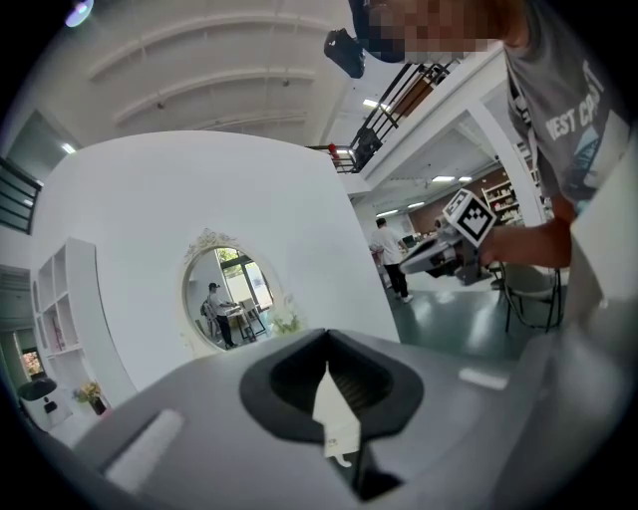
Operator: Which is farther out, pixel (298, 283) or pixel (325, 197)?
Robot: Pixel (325, 197)
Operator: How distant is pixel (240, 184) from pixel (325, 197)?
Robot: 55.9 centimeters
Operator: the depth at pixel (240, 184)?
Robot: 80.6 centimeters
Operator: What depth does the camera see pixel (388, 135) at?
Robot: 268.1 centimeters
